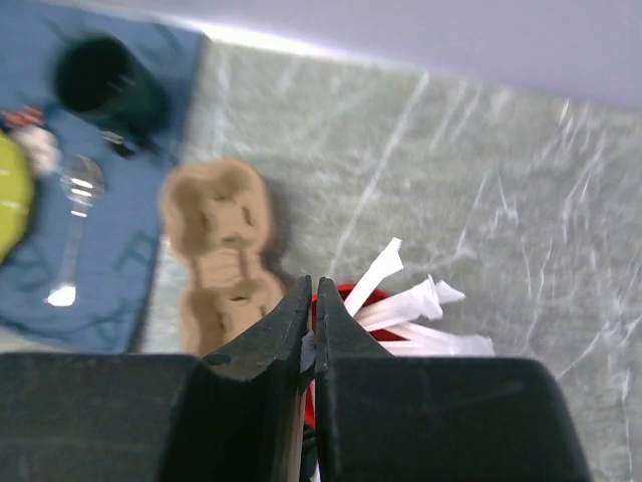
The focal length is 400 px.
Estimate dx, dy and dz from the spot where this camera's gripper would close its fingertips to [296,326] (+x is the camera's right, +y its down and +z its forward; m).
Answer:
(-0.003, 0.003, -0.053)

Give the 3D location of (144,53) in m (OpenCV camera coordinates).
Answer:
(-0.223, -0.224, 0.473)

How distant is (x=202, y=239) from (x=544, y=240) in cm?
37.1

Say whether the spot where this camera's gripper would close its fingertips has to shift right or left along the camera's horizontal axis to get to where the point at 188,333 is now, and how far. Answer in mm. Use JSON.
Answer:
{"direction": "left", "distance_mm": 129}

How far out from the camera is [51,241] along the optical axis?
45.4cm

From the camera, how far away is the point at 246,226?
423 millimetres

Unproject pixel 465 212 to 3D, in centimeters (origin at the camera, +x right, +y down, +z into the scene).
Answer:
(15.3, -3.0, 44.0)

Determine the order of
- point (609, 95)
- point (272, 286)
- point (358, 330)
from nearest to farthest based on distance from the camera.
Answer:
point (358, 330), point (272, 286), point (609, 95)

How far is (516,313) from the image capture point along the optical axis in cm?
42.6

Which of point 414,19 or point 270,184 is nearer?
point 414,19

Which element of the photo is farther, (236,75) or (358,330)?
(236,75)

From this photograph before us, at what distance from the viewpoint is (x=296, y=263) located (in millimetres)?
443

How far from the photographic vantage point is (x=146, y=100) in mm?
417

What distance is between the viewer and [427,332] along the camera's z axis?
0.259 m

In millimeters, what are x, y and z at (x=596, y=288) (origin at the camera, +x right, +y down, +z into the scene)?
(291, 54, 425)

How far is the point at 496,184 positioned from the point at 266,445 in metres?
0.439

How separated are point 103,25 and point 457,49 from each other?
1.387 ft

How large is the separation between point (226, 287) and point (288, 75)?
260mm

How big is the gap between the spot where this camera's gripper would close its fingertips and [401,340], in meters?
0.167

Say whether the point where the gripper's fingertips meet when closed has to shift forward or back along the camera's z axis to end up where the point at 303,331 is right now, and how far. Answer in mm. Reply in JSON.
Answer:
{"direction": "back", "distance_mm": 53}

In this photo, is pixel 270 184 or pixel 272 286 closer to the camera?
pixel 272 286

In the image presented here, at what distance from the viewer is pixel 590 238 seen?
0.431m

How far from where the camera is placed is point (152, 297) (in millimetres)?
446

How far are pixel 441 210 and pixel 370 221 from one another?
0.264ft

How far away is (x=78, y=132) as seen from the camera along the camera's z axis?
466 mm

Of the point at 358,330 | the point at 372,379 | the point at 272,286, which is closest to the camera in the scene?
the point at 372,379

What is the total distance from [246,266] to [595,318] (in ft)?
1.230
